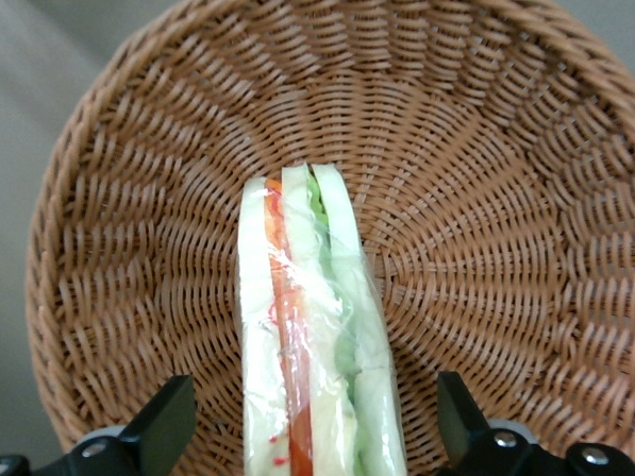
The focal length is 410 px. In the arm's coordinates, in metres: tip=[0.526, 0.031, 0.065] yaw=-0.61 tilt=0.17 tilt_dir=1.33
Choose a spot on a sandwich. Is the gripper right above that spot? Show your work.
Sandwich: at (316, 334)
Spot straight below the gripper: (313, 360)
Offset right in the image ≈ 0.005 m
Offset up in the image ≈ 0.017 m
Image right, in the arm's axes = (cos(yaw), sin(yaw)) = (cos(-0.61), sin(-0.61)) = (0.820, -0.573)
Image up, in the arm's axes = (-sin(yaw), cos(yaw)) = (0.573, 0.820)
Move = offset right × image right + offset up × image up = 0.005 × (0.820, -0.573) + 0.017 × (0.573, 0.820) = (0.014, 0.011) m
Goal = tip + move = (0.526, 0.031) + (0.014, 0.011) = (0.540, 0.042) m
Distance to move = √(0.014² + 0.011²) = 0.018 m
Lined up (within 0.02 m)? 0.018 < 0.02, so yes
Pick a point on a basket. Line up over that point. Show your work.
Basket: at (512, 159)
Spot straight below the gripper: (313, 360)
Offset right in the image ≈ 0.099 m
Offset up in the image ≈ 0.086 m
Image right, in the arm's axes = (cos(yaw), sin(yaw)) = (cos(-0.61), sin(-0.61)) = (0.820, -0.573)
Image up, in the arm's axes = (-sin(yaw), cos(yaw)) = (0.573, 0.820)
Move = offset right × image right + offset up × image up = 0.099 × (0.820, -0.573) + 0.086 × (0.573, 0.820) = (0.130, 0.014) m
Goal = tip + move = (0.526, 0.031) + (0.130, 0.014) = (0.656, 0.045) m
Distance to move = √(0.130² + 0.014²) = 0.131 m
Lined up before the move (within 0.02 m)? 0.131 ≥ 0.02, so no
